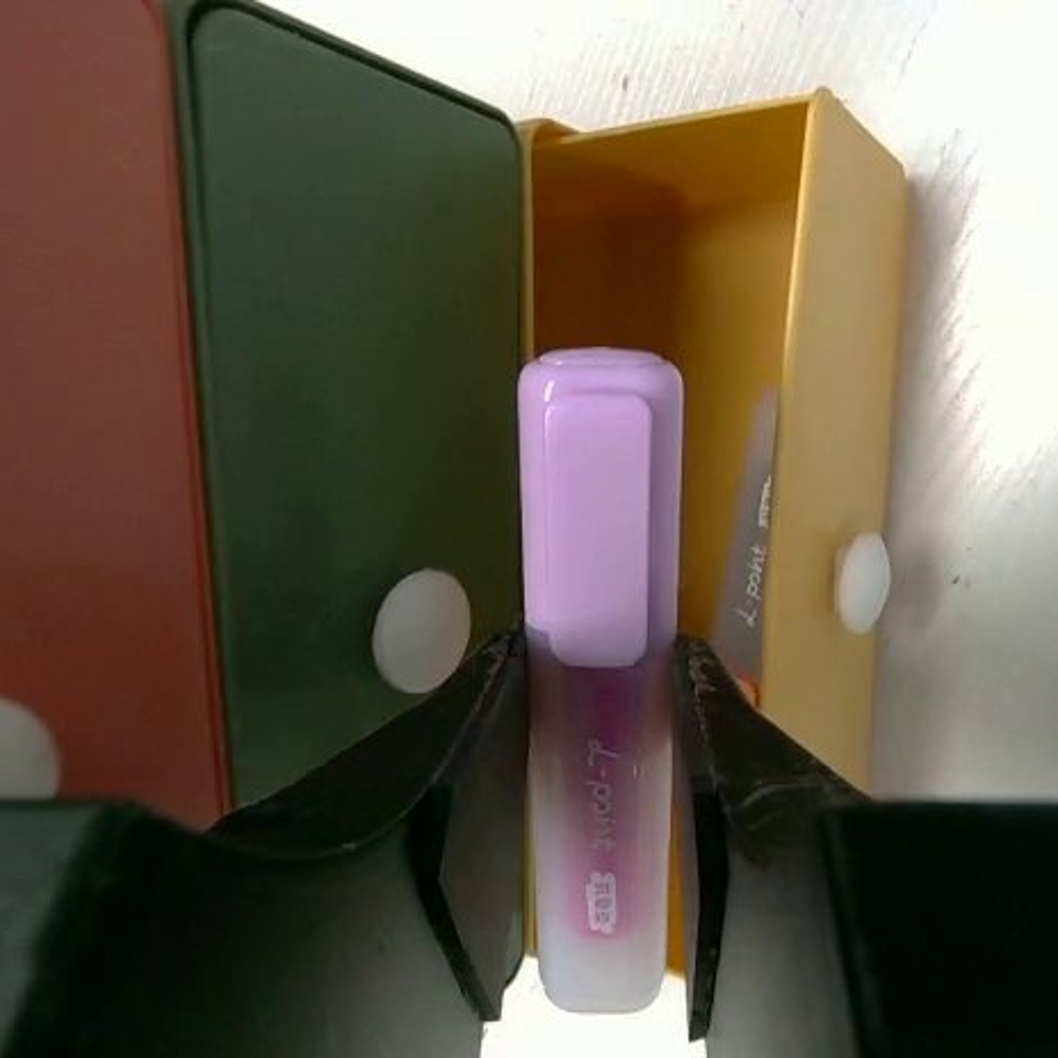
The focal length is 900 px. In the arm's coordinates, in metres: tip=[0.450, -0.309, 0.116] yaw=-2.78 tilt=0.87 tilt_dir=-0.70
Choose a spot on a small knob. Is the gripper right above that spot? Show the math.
Small knob: at (863, 587)
Where the gripper would land: (602, 656)
Error right in the picture ≈ 0.026 m
Error up in the picture ≈ 0.004 m
Picture right, in the arm's axes = (cos(yaw), sin(yaw)) = (cos(-2.78), sin(-2.78)) = (-0.935, -0.354)
Picture up, in the arm's axes = (-sin(yaw), cos(yaw)) = (0.354, -0.935)
Move = error right · picture right + error up · picture up = 0.026 · (-0.935, -0.354) + 0.004 · (0.354, -0.935) = (-0.023, -0.013) m
Goal = tip + move = (0.450, -0.309) + (-0.023, -0.013) = (0.427, -0.322) m
Distance to move = √((-0.023)² + (-0.013)²) = 0.026 m
Lined up (within 0.02 m)? 0.026 ≥ 0.02, so no
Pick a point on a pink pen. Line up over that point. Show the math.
Pink pen: at (598, 409)
Where the gripper would land: (602, 656)
Error right in the picture ≈ 0.011 m
Error up in the picture ≈ 0.041 m
Picture right, in the arm's axes = (cos(yaw), sin(yaw)) = (cos(-2.78), sin(-2.78)) = (-0.935, -0.354)
Picture up, in the arm's axes = (-sin(yaw), cos(yaw)) = (0.354, -0.935)
Move = error right · picture right + error up · picture up = 0.011 · (-0.935, -0.354) + 0.041 · (0.354, -0.935) = (0.004, -0.042) m
Goal = tip + move = (0.450, -0.309) + (0.004, -0.042) = (0.454, -0.351) m
Distance to move = √(0.004² + (-0.042)²) = 0.042 m
Lined up before the move (within 0.02 m)? 0.042 ≥ 0.02, so no
